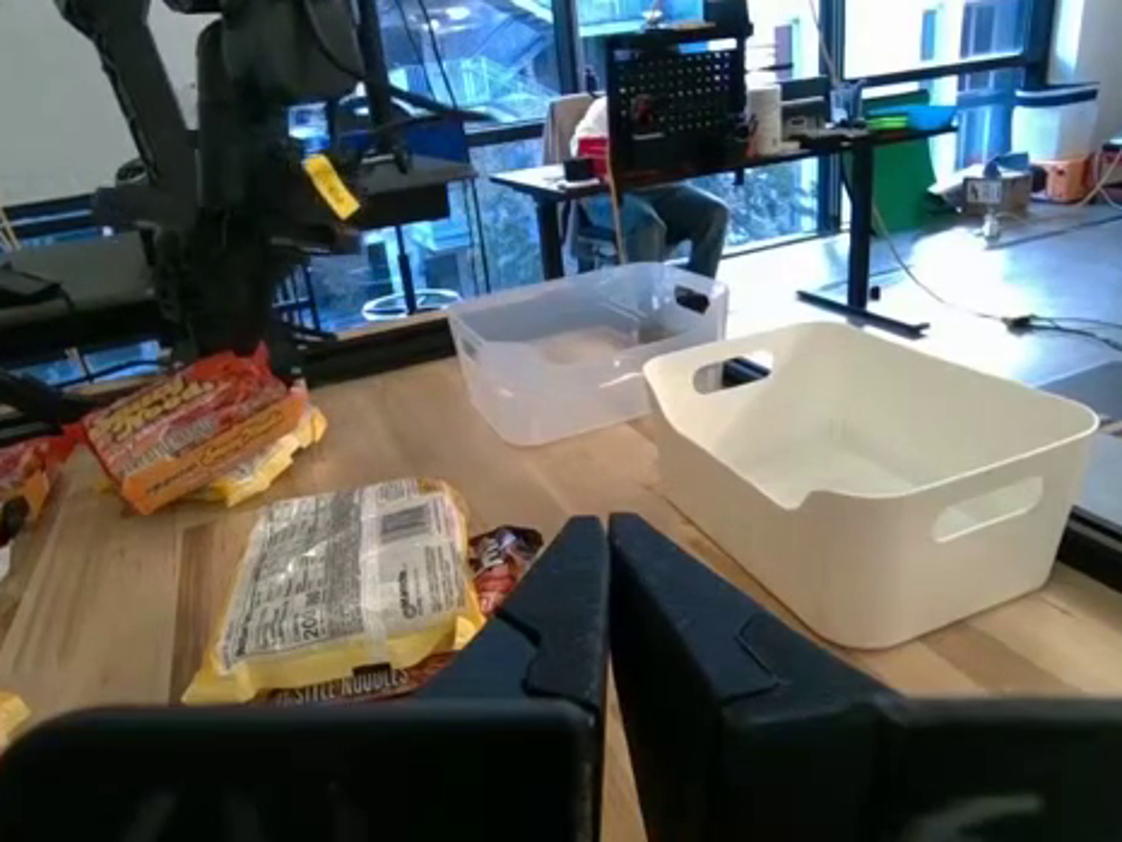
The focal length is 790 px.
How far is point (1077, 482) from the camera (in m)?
0.332
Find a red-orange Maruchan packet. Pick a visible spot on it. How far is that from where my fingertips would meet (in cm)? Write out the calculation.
Where the fingertips would meet: at (614, 542), depth ~ 10.9 cm
Red-orange Maruchan packet: at (203, 419), depth ~ 52.2 cm
Ahead = object depth - fingertip depth = 52.2 - 10.9 = 41.3 cm
Right of the fingertips ~ -23.5 cm
Down from the fingertips ~ -1.2 cm
Straight-line distance = sqrt(ahead**2 + right**2 + down**2) = sqrt(41.3**2 + (-23.5)**2 + (-1.2)**2) = 47.5 cm
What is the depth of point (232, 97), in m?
0.477
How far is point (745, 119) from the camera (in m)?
2.545
